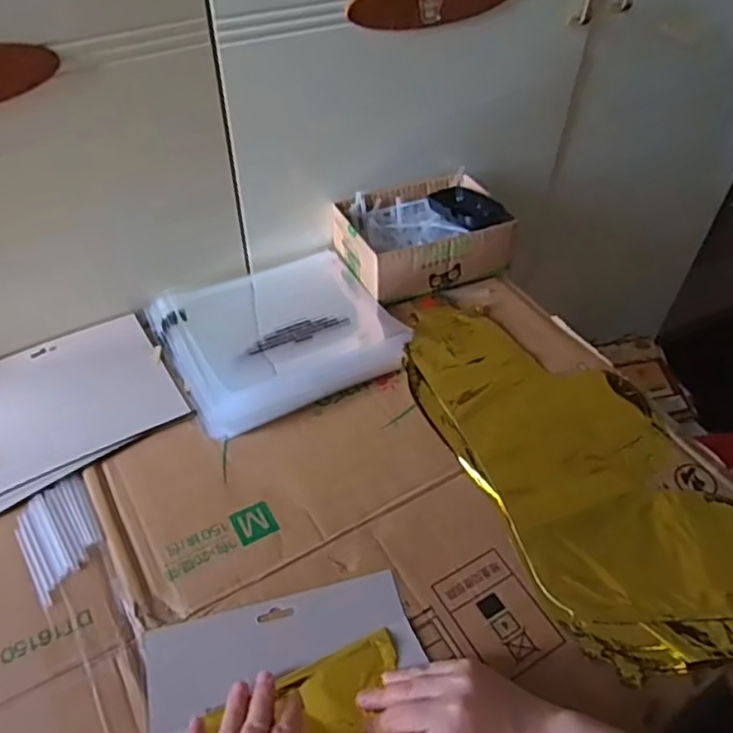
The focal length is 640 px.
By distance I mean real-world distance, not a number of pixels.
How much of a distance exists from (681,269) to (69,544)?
1311mm

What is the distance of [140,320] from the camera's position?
71.6 centimetres

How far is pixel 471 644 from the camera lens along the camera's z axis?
1.611 ft

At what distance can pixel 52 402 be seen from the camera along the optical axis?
0.634m

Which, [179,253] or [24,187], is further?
[179,253]

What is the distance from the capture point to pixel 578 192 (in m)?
1.451

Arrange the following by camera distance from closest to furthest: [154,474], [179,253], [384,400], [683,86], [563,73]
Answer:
[154,474] < [384,400] < [179,253] < [563,73] < [683,86]

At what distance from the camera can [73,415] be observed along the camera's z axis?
0.627 m

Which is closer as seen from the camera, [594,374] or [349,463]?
[349,463]

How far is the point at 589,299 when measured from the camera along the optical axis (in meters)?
1.527

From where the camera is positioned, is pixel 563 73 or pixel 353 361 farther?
pixel 563 73

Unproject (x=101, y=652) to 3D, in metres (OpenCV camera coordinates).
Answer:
(-0.198, 0.214, 0.479)

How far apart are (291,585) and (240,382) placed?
0.704 ft

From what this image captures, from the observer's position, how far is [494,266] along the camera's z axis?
771 mm

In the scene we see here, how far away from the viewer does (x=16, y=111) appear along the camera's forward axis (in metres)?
0.583

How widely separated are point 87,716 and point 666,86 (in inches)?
53.09

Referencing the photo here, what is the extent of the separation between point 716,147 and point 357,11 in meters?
0.891

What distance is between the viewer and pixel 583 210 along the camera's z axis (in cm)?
146.9

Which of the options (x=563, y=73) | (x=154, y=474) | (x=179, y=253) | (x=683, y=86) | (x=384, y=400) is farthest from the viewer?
(x=683, y=86)

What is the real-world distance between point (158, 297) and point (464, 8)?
45.1 centimetres

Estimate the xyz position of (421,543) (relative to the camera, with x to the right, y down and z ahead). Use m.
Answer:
(0.048, 0.153, 0.549)

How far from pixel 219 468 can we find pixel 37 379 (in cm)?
21.7

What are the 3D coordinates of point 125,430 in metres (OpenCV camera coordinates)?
(-0.232, 0.062, 0.620)
